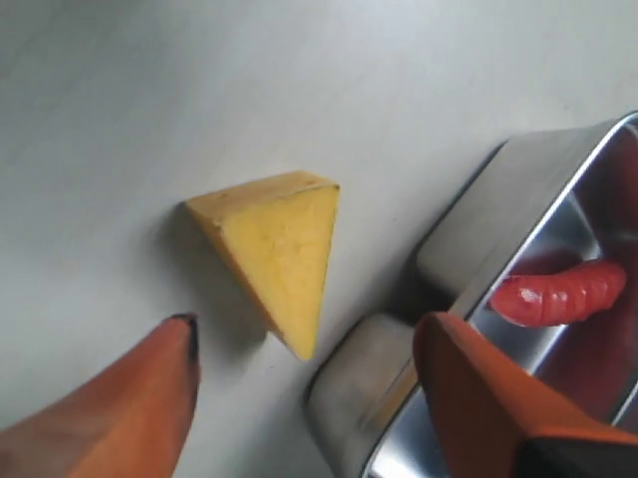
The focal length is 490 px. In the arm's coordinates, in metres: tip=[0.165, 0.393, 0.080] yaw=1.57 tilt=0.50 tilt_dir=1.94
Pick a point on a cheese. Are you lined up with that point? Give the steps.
Cheese: at (269, 226)
Going straight down, the gripper lands at: (239, 282)
Gap right in the picture ≈ 0.009 m
Gap up in the picture ≈ 0.020 m
Picture right, in the arm's axes = (cos(yaw), sin(yaw)) = (cos(1.57), sin(1.57)) = (0.001, 1.000)
Picture up, in the arm's axes = (-sin(yaw), cos(yaw)) = (-1.000, 0.001)
Move = gap right × picture right + gap up × picture up = 0.009 × (0.001, 1.000) + 0.020 × (-1.000, 0.001) = (-0.020, 0.009) m
Goal = tip + move = (0.165, 0.393) + (-0.020, 0.009) = (0.145, 0.402) m
Distance to move = √((-0.020)² + 0.009²) = 0.022 m
Lined up (within 0.02 m)? 0.022 ≥ 0.02, so no
